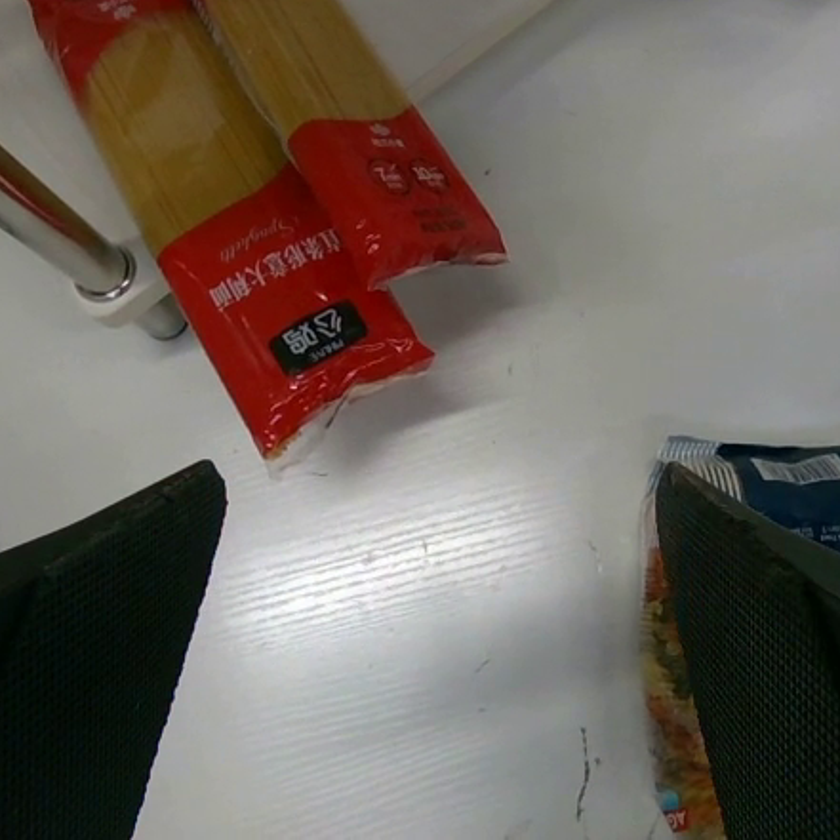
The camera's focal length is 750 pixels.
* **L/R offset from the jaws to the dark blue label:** 16.3 cm right
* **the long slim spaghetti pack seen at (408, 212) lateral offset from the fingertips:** 1.9 cm left
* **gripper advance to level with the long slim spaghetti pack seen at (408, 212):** 17.1 cm
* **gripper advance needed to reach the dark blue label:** 9.1 cm
